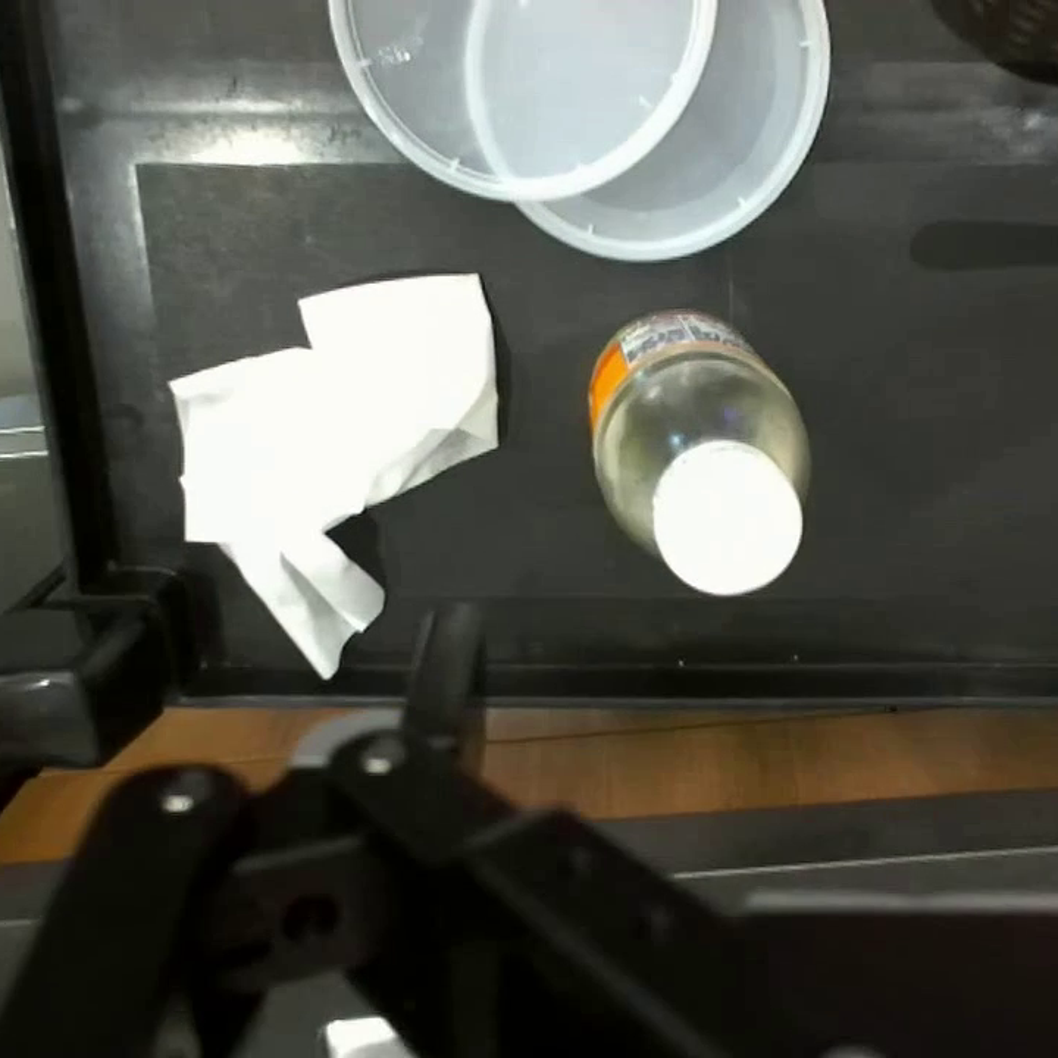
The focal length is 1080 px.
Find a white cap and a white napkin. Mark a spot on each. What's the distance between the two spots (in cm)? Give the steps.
White cap: at (728, 509), depth ≈ 25.1 cm
White napkin: at (328, 423), depth ≈ 38.2 cm
Offset across the image ≈ 12.8 cm
Depth offset = 38.2 - 25.1 = 13.1 cm
Distance = √(offset across the image² + depth offset²) = √(12.8² + 13.1²) = 18.3 cm
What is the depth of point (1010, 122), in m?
0.359
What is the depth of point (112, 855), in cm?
9.7
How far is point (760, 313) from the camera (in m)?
0.382
